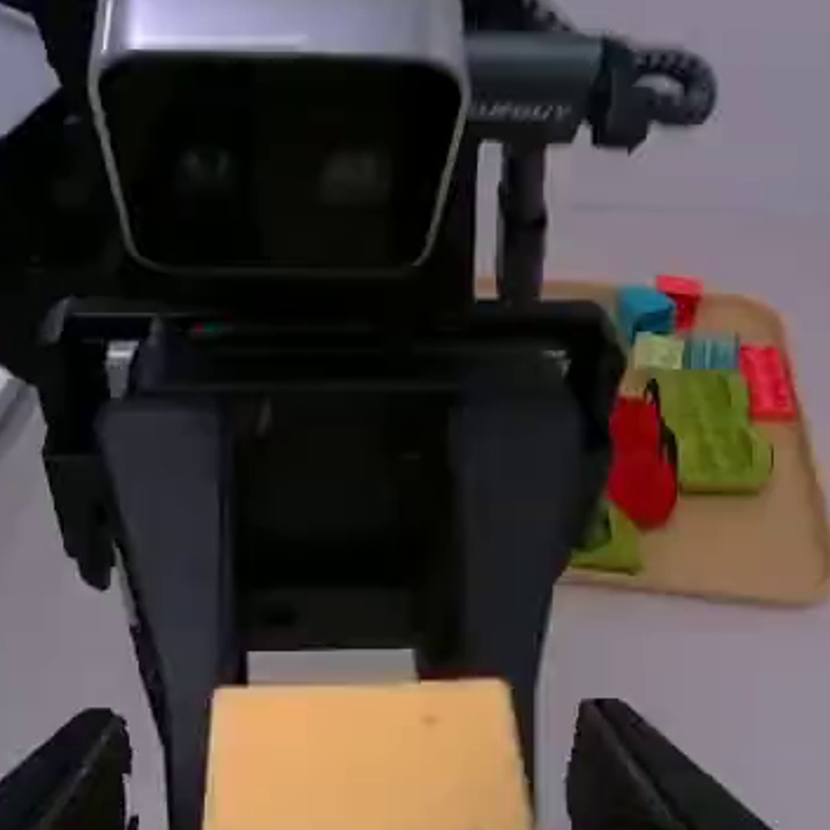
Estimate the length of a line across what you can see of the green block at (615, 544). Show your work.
Real size ≈ 3.4 cm
Endpoints: (602, 569), (630, 517)
Apparent size = √((630 - 602)² + (569 - 517)²) = 59 px
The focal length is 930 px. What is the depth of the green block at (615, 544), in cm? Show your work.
Distance from the camera = focal length · real size / apparent size = 930 · 3.4 / 59 = 53.6 cm
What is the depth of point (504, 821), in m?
0.09
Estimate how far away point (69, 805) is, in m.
0.07
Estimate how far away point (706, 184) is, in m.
0.76
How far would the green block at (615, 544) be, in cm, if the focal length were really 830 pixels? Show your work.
Distance from the camera = focal length · real size / apparent size = 830 · 3.4 / 59 = 47.8 cm
